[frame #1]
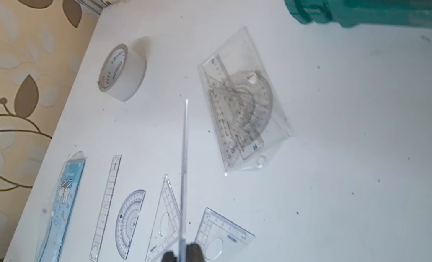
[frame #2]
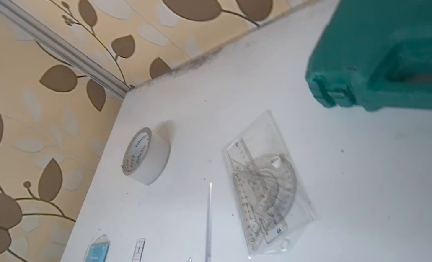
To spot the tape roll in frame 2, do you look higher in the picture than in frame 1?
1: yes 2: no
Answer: 2
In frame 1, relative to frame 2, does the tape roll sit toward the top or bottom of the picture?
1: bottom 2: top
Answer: 2
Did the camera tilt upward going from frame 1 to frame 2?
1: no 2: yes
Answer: 2
